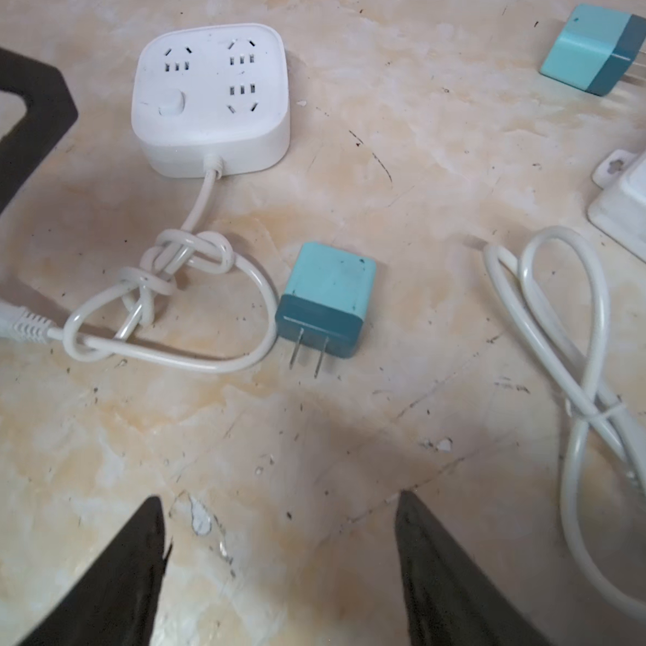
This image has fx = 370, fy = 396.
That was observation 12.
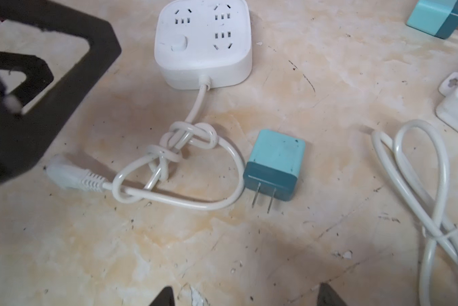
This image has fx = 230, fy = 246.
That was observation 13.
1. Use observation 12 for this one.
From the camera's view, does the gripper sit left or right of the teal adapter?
left
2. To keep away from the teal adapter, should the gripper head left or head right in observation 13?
left
